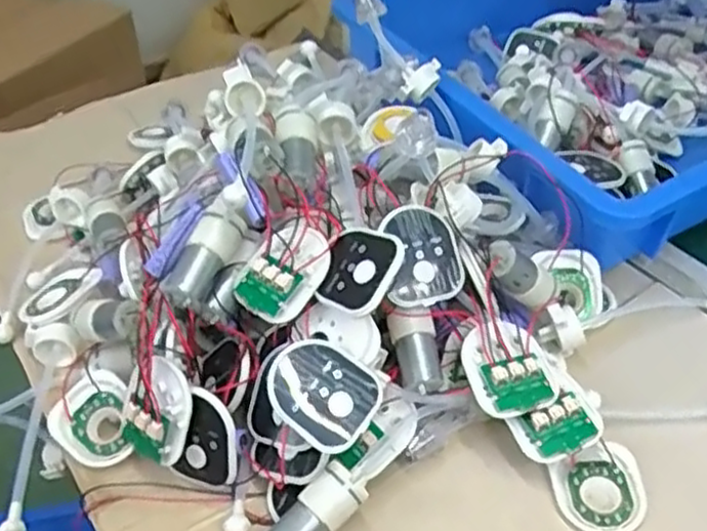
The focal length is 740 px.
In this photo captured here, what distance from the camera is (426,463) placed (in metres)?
0.428

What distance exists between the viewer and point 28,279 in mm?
550

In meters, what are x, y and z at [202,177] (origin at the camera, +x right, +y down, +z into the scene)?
(-0.104, -0.060, 0.507)

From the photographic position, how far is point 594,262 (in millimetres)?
514

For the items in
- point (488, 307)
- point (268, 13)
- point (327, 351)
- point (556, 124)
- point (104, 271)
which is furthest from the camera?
point (268, 13)

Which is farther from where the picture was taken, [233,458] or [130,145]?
[130,145]

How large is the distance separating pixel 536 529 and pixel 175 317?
0.792 feet

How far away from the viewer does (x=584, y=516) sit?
1.304ft

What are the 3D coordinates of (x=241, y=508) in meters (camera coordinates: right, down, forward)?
(-0.061, 0.132, 0.400)

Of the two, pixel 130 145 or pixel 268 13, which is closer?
pixel 130 145

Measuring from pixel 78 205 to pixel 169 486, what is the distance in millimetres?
276

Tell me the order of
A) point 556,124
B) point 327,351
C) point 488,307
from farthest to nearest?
point 556,124 > point 488,307 > point 327,351

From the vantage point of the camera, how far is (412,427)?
42.0 centimetres

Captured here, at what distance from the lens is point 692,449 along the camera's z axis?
0.431 meters

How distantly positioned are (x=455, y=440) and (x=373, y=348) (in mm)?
82

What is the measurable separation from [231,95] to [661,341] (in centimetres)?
33.7

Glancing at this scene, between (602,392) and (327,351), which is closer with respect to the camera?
(327,351)

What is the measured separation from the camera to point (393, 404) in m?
0.424

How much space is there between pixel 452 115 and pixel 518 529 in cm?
33.5

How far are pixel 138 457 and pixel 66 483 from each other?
630 millimetres

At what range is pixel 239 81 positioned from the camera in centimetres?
50.1

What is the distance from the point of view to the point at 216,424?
408 millimetres

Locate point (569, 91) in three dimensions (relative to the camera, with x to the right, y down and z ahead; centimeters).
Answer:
(17.9, -14.4, 61.0)
